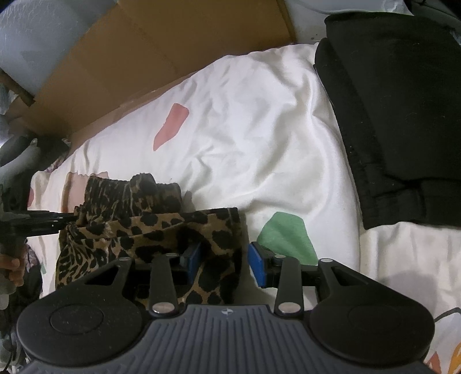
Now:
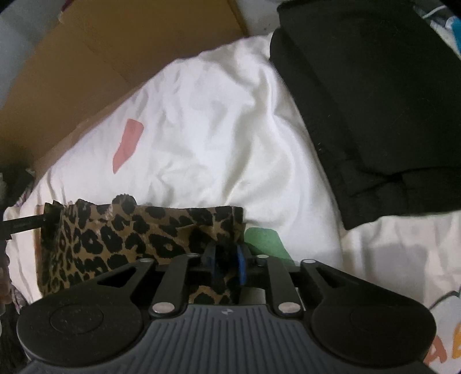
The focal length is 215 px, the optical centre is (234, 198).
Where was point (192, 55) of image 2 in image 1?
[242, 53]
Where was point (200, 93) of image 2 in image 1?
[246, 88]
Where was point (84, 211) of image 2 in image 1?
moved
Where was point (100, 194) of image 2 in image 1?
[138, 168]
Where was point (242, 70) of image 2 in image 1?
[288, 73]
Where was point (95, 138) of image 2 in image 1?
[139, 117]
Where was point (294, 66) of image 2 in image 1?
[335, 75]
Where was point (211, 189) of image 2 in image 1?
[245, 174]
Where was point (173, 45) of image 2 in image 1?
[225, 42]
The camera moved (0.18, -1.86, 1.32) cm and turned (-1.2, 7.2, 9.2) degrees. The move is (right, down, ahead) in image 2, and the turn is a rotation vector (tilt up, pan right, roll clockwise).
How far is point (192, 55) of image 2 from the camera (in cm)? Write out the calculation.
Same point in image 1: (242, 53)
Lens distortion: too large to triangulate
Estimated depth ≈ 27.5 cm
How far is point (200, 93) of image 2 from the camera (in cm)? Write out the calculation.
Same point in image 1: (246, 88)
Lens distortion: too large to triangulate
Estimated depth ≈ 22.5 cm
